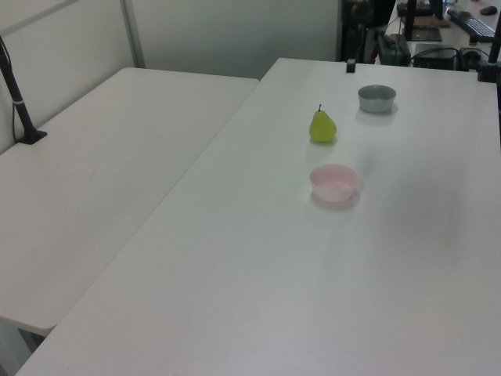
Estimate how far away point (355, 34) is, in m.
1.099
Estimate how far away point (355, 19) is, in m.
1.109
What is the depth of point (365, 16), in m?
1.106
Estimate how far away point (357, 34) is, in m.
1.099
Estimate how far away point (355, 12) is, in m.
1.101
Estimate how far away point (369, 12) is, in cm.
110.7
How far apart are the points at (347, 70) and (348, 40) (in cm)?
7.6
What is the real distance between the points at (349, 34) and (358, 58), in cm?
14.2
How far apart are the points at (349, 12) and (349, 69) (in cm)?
13.0
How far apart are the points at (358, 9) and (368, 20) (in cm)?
3.8
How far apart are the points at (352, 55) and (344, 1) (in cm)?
13.3
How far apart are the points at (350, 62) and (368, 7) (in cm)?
12.7
